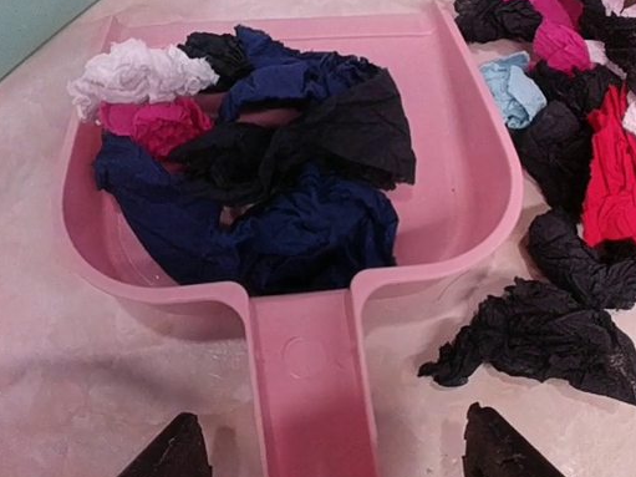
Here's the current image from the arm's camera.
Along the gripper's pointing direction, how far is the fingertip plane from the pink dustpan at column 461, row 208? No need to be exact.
Roughly 3 inches
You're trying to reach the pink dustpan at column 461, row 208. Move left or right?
Right
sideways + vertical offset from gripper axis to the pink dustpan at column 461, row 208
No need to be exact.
Right: 2 inches and up: 1 inch
